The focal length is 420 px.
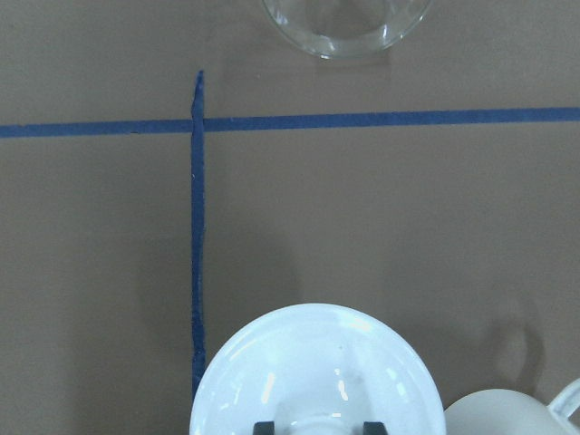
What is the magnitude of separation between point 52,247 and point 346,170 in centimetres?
22.0

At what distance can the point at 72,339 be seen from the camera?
30.0cm

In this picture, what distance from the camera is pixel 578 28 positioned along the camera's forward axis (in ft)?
0.965

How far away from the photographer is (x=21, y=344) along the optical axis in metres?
0.302

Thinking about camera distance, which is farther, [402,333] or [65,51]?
[65,51]

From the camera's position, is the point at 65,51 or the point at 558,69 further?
the point at 65,51

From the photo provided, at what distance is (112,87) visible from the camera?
311 millimetres

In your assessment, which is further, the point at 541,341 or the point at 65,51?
the point at 65,51

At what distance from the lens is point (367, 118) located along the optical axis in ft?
0.978

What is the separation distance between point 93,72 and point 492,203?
0.302 meters

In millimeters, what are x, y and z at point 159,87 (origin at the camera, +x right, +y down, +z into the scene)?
(-95, -97, 308)

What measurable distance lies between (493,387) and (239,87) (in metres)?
0.271

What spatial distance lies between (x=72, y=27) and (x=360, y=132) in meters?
0.230

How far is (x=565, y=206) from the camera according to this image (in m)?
0.287

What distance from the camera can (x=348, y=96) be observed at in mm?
300

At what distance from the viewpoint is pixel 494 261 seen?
0.287 meters

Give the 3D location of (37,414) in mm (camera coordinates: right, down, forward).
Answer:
(-179, 138, 297)

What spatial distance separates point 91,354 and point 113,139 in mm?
156

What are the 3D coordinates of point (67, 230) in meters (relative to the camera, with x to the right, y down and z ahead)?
(-0.162, 0.008, 0.306)

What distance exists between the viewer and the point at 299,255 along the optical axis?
29.4 cm

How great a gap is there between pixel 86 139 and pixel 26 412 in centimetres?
20.0
